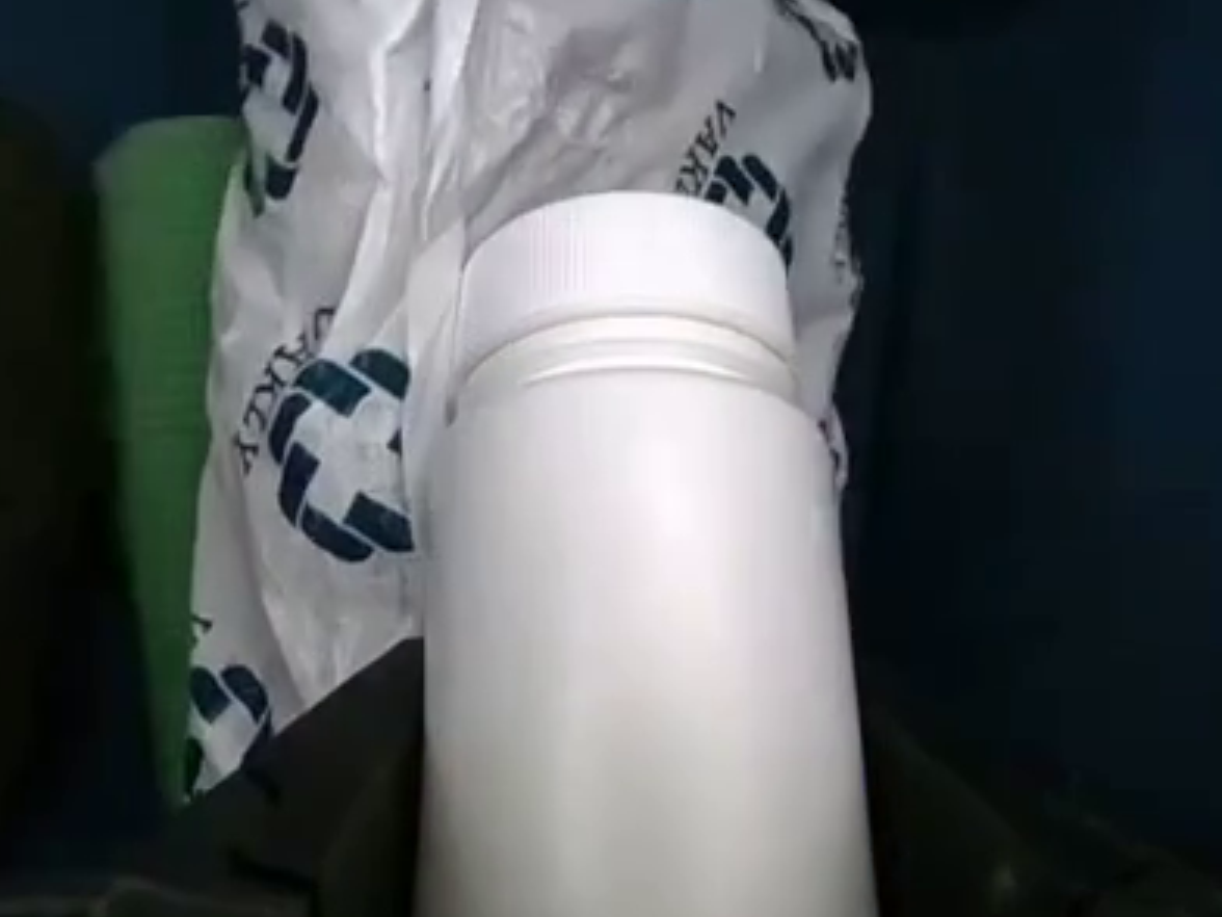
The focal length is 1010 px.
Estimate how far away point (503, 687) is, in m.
0.08
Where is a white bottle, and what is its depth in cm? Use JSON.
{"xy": [646, 843], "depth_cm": 7.6}
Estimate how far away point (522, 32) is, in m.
0.11
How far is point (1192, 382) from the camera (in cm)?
18.5
